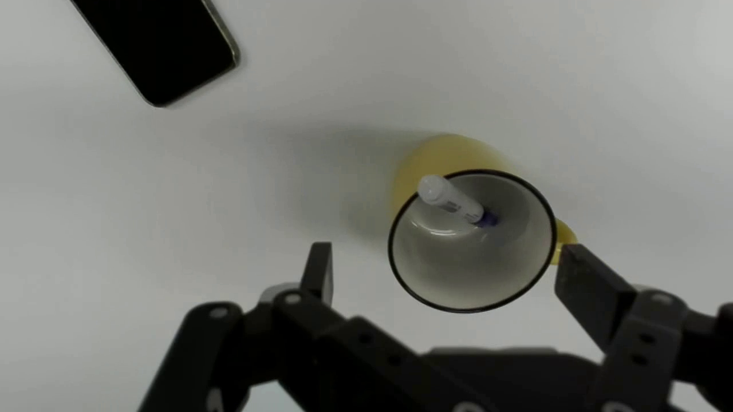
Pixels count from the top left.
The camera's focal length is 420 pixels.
Prompt: Which object, the yellow cup at pixel x=446, y=154 or the white table at pixel x=172, y=201, has more distance to the camera?
Response: The white table.

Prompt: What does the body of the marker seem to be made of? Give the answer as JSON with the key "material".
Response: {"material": "plastic"}

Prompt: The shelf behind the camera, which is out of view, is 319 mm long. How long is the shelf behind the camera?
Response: 319 mm long

Prompt: I'd like the distance from the camera to the surface at x=83, y=245.
Response: About 13.7 inches.

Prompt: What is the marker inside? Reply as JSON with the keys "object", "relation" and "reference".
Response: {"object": "marker", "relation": "in", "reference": "yellow cup"}

Prompt: Who is nearer to the camera, the black phone at pixel x=161, y=46 or the marker at pixel x=455, y=201?
Response: The marker.

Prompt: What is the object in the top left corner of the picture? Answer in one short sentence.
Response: It is a black phone.

